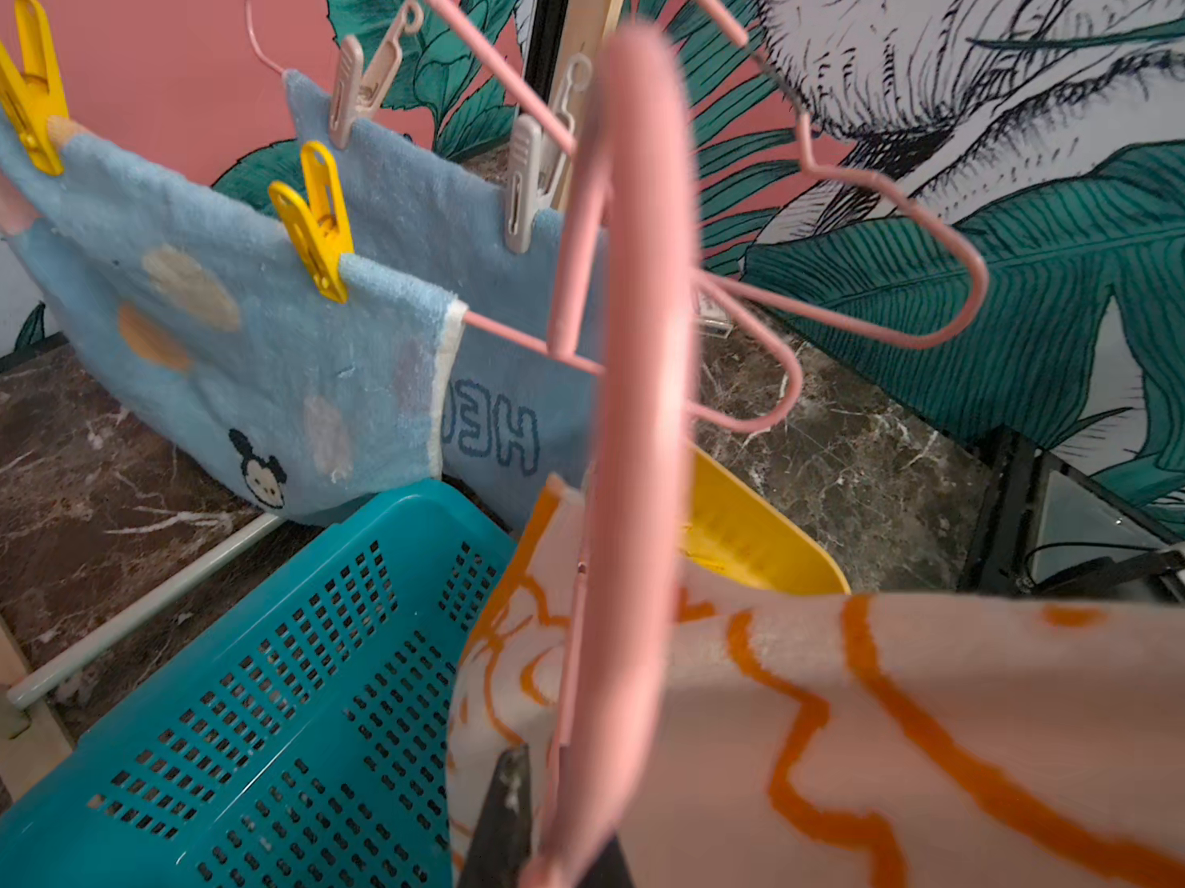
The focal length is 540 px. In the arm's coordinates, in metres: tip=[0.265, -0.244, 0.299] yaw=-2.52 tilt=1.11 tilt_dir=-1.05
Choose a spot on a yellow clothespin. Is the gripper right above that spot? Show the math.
Yellow clothespin: pixel (30, 91)
Going straight down, the gripper lands at: (442, 847)
Gap right in the picture ≈ -0.190 m
Gap up in the picture ≈ 0.212 m
Picture right, in the arm's axes = (cos(yaw), sin(yaw)) = (cos(-2.52), sin(-2.52)) = (-0.813, -0.582)
Picture up, in the arm's axes = (-sin(yaw), cos(yaw)) = (0.582, -0.813)
Move = gap right × picture right + gap up × picture up = -0.190 × (-0.813, -0.582) + 0.212 × (0.582, -0.813) = (0.278, -0.062) m
New position = tip + move = (0.265, -0.244) + (0.278, -0.062) = (0.543, -0.306) m
Distance to move = √(0.278² + (-0.062)²) = 0.285 m
Lined up (within 0.02 m)? 0.285 ≥ 0.02, so no
